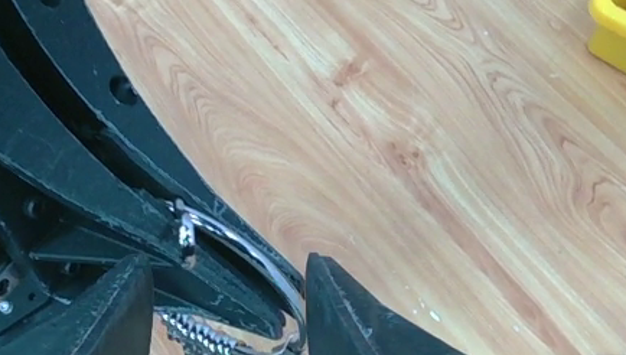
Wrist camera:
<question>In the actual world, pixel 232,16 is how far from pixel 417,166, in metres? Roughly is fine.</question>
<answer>Approximately 0.22 metres.</answer>
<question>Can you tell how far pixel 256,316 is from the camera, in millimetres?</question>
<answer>Its depth is about 176 millimetres.</answer>
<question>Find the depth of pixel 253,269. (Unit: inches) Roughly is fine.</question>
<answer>7 inches from the camera.</answer>
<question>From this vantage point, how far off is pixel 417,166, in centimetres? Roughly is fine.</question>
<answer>Depth: 49 centimetres.</answer>
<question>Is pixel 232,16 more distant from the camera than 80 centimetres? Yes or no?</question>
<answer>No</answer>
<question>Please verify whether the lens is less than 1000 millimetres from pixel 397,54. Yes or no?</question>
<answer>Yes</answer>
